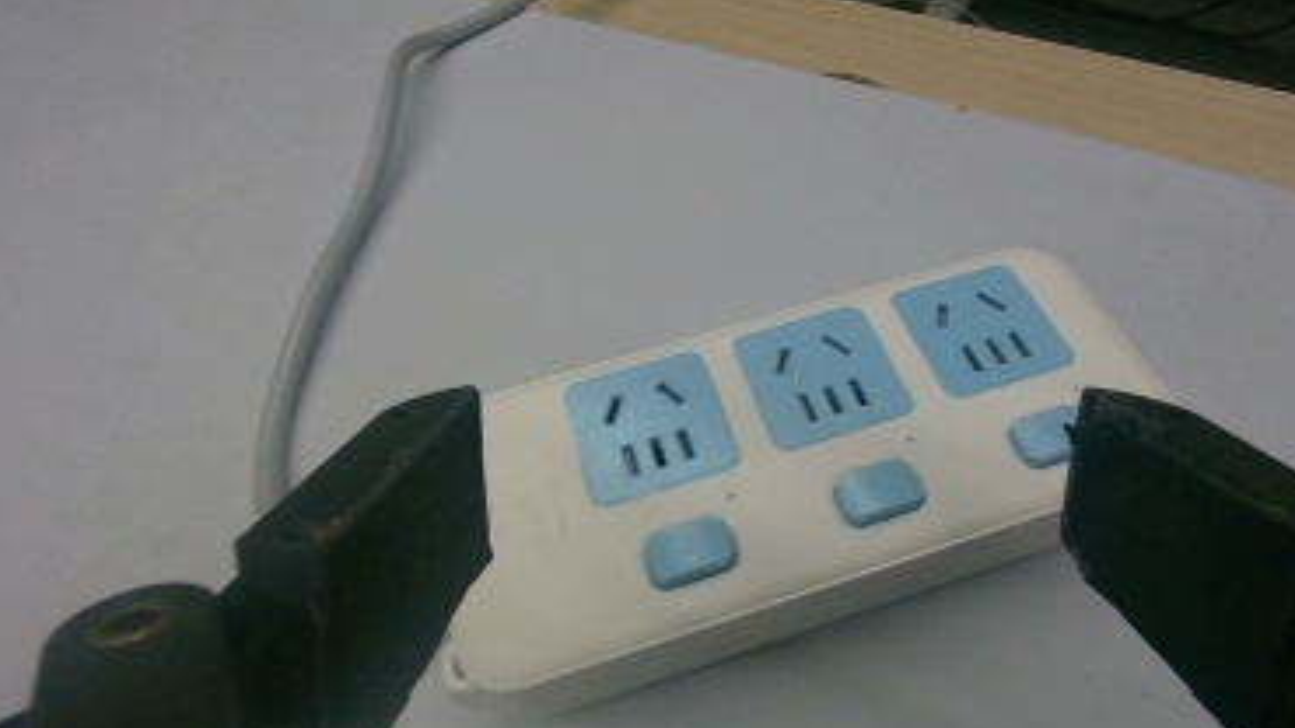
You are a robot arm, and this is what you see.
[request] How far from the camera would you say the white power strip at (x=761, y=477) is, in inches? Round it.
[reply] About 7 inches
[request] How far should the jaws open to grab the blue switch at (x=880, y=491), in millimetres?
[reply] About 12 millimetres
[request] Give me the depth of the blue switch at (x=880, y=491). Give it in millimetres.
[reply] About 160 millimetres
